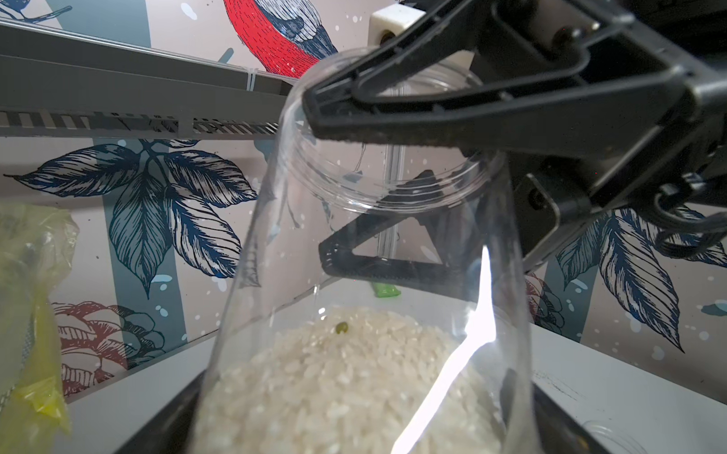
(1) Pixel (636, 265) from pixel (123, 104), distance?
A: 360 cm
B: 760 cm
C: 81 cm
D: 170 cm
Solution: C
(2) Check whether the distance from the camera to pixel (538, 13) is below 4.1 cm.
A: Yes
B: No
Solution: B
(3) What's the range from the camera to pixel (431, 25)?
A: 4 cm
B: 9 cm
C: 19 cm
Solution: B
(4) Along the viewing direction, how far away is pixel (14, 297)?
A: 6 cm
B: 13 cm
C: 9 cm
Solution: B
